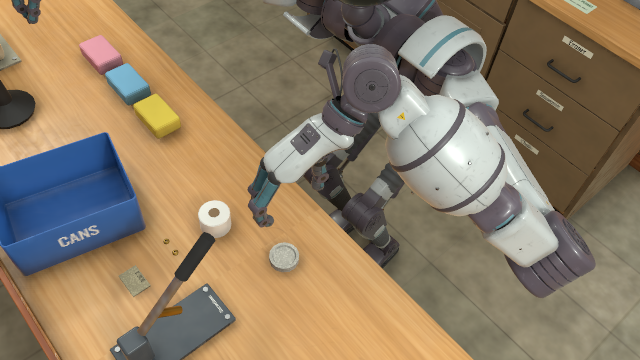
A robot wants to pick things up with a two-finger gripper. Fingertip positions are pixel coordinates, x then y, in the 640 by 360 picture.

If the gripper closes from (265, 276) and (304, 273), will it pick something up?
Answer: No

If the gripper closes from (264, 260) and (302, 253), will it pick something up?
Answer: Yes

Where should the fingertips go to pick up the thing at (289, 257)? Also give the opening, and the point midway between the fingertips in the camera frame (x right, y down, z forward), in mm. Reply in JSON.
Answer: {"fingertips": [[264, 257], [303, 257]], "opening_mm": 84, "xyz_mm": [-76, 165, 1251]}

